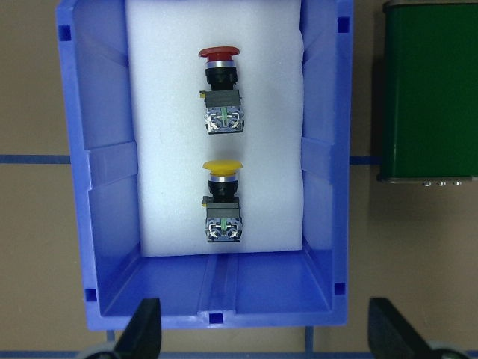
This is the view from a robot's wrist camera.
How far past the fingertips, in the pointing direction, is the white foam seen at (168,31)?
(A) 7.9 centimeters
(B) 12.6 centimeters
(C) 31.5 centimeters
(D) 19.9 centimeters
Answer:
(D) 19.9 centimeters
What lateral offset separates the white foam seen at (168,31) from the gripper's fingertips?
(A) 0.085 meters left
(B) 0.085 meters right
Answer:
(A) 0.085 meters left
